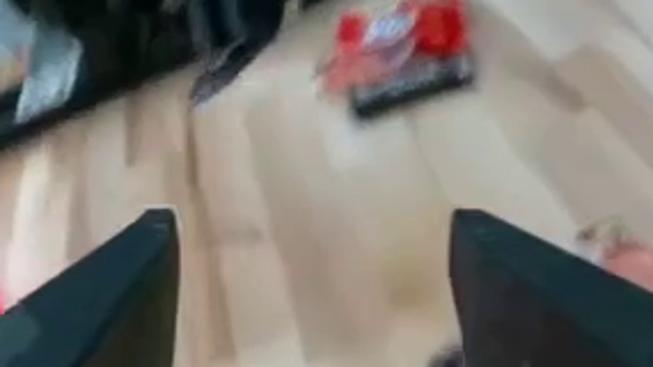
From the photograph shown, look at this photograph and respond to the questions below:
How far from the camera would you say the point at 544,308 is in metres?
0.082

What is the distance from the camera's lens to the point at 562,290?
0.083 m

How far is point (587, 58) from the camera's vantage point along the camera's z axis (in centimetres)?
41.3

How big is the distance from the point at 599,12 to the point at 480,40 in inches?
2.66

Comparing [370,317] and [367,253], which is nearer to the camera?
[370,317]

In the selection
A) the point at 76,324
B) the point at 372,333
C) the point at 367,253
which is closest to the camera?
the point at 76,324

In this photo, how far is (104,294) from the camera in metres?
0.076

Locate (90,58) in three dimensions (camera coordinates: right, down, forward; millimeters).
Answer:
(-184, -97, 557)

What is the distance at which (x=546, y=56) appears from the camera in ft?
1.399

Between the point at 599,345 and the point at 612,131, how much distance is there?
32.1 cm

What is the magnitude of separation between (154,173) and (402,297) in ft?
0.678

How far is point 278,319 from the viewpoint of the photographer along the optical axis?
363 millimetres

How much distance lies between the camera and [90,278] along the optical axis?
0.261 feet

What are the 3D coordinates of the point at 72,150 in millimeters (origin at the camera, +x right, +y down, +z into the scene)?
(-189, -24, 536)

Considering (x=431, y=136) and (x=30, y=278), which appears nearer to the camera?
(x=431, y=136)

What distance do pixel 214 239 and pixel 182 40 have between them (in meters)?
0.211

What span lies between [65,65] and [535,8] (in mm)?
363

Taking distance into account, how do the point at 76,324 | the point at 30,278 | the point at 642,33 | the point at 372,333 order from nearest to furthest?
the point at 76,324, the point at 372,333, the point at 642,33, the point at 30,278

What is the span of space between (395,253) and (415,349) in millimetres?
55

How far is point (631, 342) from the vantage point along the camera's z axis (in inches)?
2.81

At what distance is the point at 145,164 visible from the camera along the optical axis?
49.0 centimetres

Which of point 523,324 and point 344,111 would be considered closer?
point 523,324

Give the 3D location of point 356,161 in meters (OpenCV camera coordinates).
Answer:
(0.015, -0.013, 0.421)
